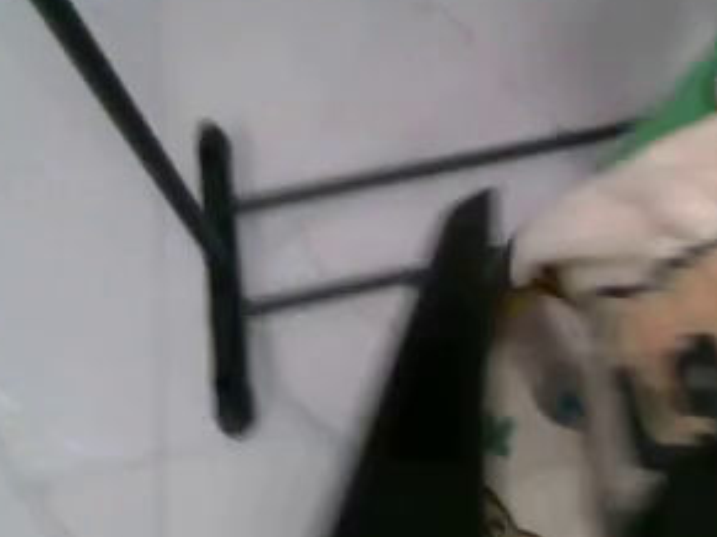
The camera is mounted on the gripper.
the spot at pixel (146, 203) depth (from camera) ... 1031 millimetres
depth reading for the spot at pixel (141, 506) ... 847 millimetres
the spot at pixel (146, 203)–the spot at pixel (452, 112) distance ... 400 millimetres
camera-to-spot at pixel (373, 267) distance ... 943 millimetres
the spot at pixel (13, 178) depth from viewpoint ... 1077 millimetres
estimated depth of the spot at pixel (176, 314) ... 949 millimetres
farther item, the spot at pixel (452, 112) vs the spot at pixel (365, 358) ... the spot at pixel (452, 112)
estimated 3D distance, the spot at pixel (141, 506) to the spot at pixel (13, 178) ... 475 millimetres
